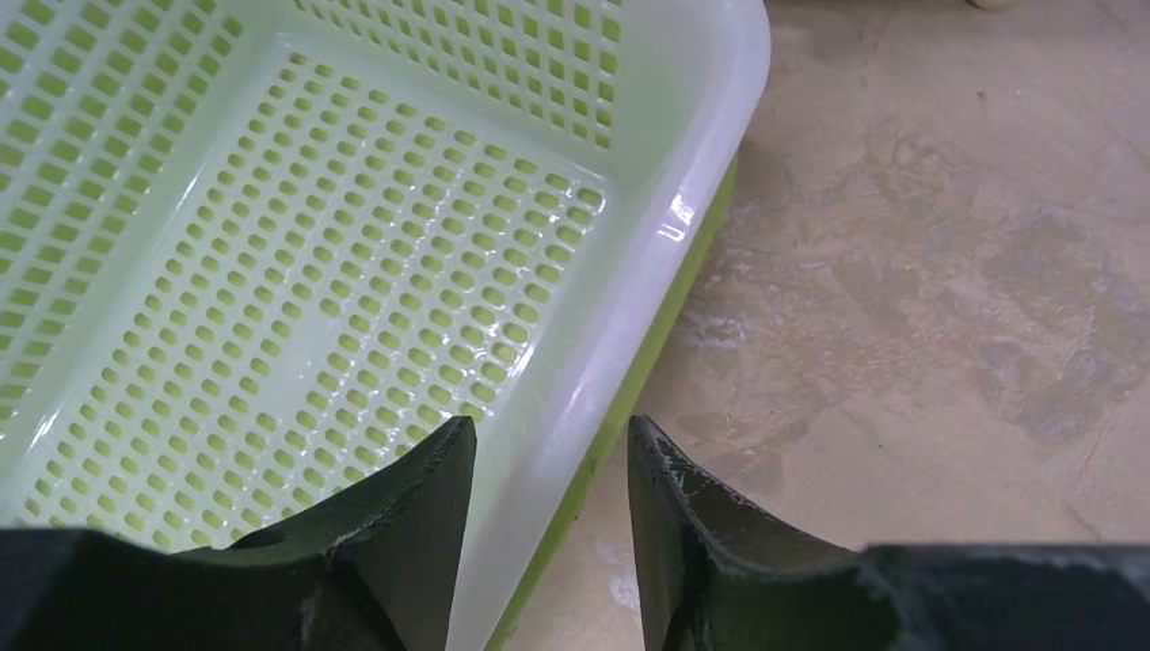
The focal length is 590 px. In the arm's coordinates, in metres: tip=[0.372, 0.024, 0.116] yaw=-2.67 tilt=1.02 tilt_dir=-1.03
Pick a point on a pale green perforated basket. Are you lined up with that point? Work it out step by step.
Pale green perforated basket: at (345, 195)
Going straight down, the gripper lands at: (554, 425)
Offset right in the picture ~ -0.115 m
Offset up in the picture ~ 0.107 m
Picture right, in the arm's axes = (cos(yaw), sin(yaw)) = (cos(-2.67), sin(-2.67)) = (-0.891, -0.454)
Picture up, in the arm's axes = (-sin(yaw), cos(yaw)) = (0.454, -0.891)
Move = offset right * picture right + offset up * picture up = -0.115 * (-0.891, -0.454) + 0.107 * (0.454, -0.891) = (0.151, -0.043) m
Goal = tip + move = (0.372, 0.024) + (0.151, -0.043) = (0.523, -0.019) m
Length of the move = sqrt(0.151**2 + (-0.043)**2) = 0.157 m
Lined up (within 0.02 m)? 0.157 >= 0.02, so no
